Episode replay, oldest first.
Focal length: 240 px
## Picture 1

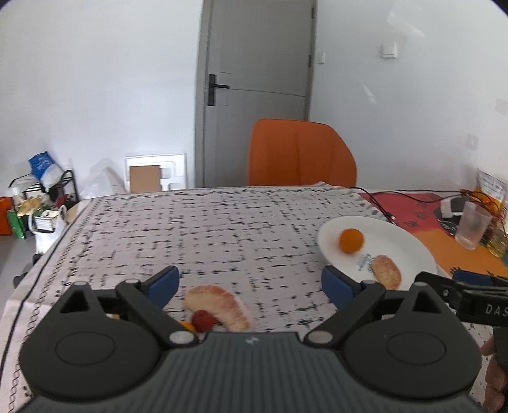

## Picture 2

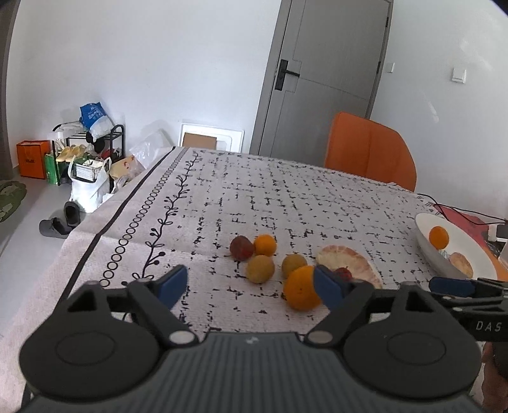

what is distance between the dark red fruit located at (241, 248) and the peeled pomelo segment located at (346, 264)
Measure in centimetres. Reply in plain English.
Taking depth into account, the dark red fruit located at (241, 248) and the peeled pomelo segment located at (346, 264) are 11.8 centimetres apart.

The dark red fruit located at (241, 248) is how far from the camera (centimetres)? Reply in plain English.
The dark red fruit located at (241, 248) is at a depth of 23.2 centimetres.

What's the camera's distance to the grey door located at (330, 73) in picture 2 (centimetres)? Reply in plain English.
The distance from the camera to the grey door located at (330, 73) in picture 2 is 147.1 centimetres.

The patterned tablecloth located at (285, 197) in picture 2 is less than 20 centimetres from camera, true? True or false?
False.

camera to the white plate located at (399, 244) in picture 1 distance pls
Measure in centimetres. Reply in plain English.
Relative to the camera, the white plate located at (399, 244) in picture 1 sits at a depth of 36.1 centimetres.

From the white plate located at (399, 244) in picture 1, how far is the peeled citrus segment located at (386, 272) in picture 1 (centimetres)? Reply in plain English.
The Euclidean distance from the white plate located at (399, 244) in picture 1 to the peeled citrus segment located at (386, 272) in picture 1 measures 9.7 centimetres.

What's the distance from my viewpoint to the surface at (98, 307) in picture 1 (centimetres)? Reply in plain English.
The photo places the surface at (98, 307) in picture 1 at a depth of 6.5 centimetres.

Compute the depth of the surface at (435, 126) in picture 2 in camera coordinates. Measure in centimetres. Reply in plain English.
From where the picture was taken, the surface at (435, 126) in picture 2 is about 96.4 centimetres away.

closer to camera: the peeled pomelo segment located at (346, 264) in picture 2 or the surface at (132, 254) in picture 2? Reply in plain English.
In the comparison between the peeled pomelo segment located at (346, 264) in picture 2 and the surface at (132, 254) in picture 2, the closer to the camera is the surface at (132, 254) in picture 2.

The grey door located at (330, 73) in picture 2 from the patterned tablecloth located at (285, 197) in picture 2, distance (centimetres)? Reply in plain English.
The distance of the grey door located at (330, 73) in picture 2 from the patterned tablecloth located at (285, 197) in picture 2 is about 157.3 centimetres.

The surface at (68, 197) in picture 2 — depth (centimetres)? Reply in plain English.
The surface at (68, 197) in picture 2 lies at roughly 143.5 centimetres from the camera.

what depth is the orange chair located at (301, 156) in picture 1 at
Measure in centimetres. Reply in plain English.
The scene depth at the orange chair located at (301, 156) in picture 1 is 90.3 centimetres.

